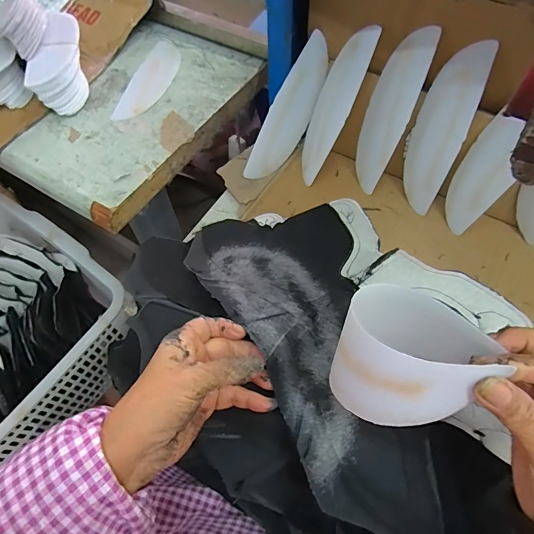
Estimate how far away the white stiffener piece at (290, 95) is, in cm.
59.0
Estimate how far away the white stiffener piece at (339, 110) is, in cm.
56.6
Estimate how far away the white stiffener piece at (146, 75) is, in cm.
67.9
